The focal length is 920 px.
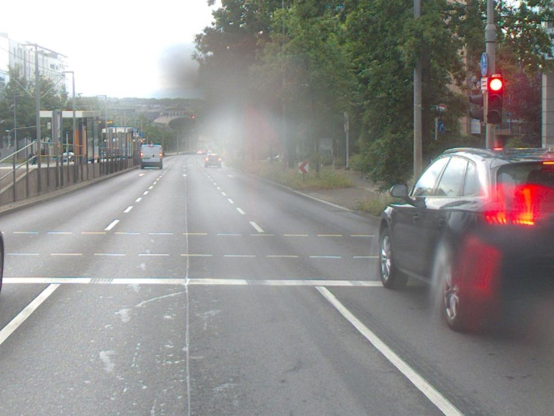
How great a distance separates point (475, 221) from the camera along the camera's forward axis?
8.29 meters

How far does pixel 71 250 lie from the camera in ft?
51.0

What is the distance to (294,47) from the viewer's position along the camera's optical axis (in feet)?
145

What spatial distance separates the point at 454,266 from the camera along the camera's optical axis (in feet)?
29.3

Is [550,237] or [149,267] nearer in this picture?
[550,237]

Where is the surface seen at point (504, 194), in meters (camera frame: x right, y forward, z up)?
(1.95, 8.10, 0.12)

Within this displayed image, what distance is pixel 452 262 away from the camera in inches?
352

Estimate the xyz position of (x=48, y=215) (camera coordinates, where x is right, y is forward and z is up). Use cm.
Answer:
(-599, 2370, -18)

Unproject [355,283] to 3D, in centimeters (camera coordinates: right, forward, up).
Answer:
(98, 1169, -90)

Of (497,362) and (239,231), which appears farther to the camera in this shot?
(239,231)

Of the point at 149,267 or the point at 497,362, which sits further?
the point at 149,267

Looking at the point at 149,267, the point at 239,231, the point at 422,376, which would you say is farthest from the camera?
the point at 239,231

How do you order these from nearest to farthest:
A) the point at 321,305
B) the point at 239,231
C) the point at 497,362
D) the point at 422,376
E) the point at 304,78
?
the point at 422,376 < the point at 497,362 < the point at 321,305 < the point at 239,231 < the point at 304,78

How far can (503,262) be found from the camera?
8099 millimetres

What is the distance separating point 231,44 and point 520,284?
5016 centimetres

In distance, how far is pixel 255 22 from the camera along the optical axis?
52433 millimetres

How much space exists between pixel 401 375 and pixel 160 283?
5080 mm

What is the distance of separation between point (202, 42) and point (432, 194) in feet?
150

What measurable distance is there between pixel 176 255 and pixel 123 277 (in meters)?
2.76

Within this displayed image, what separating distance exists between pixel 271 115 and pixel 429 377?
5048 centimetres

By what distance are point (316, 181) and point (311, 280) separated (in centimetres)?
3189

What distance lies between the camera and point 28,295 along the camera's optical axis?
10.2 m

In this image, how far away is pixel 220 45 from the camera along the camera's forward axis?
5207cm
